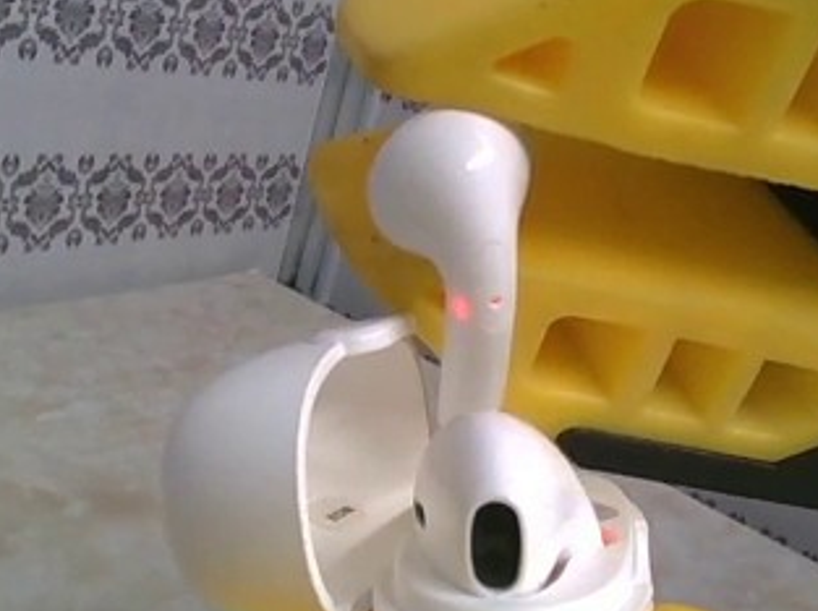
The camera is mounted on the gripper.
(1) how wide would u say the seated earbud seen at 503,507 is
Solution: 1.2 cm, roughly.
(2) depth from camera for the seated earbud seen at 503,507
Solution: Its depth is about 7.1 cm.
